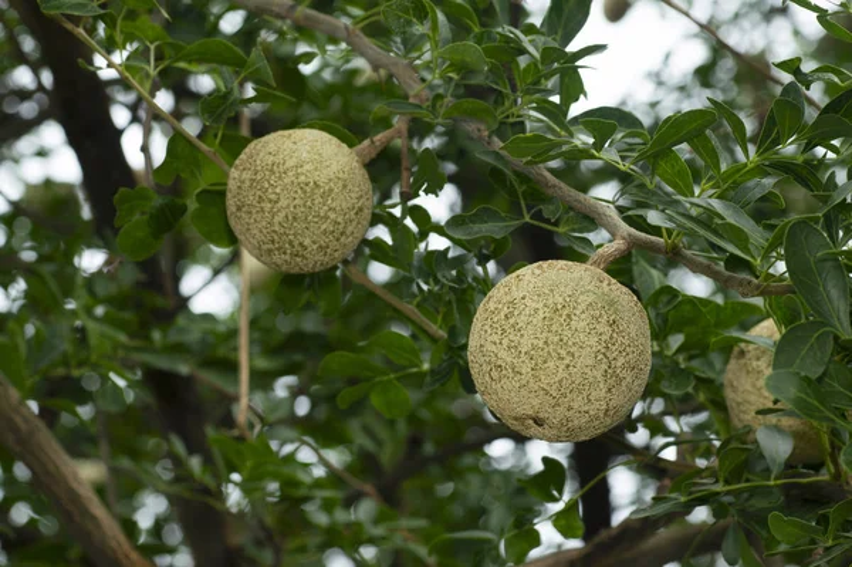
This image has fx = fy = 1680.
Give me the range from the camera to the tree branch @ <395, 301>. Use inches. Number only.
28.6
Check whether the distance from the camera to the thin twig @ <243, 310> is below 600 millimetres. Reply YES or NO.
NO
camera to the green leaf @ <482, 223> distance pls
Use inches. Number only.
25.4
